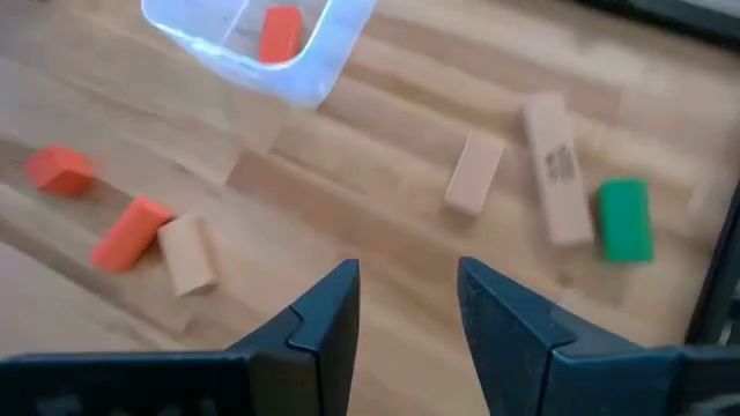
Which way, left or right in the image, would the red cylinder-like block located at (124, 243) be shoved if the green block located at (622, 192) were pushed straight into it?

left

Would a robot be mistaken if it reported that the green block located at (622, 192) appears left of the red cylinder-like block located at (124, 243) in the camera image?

yes

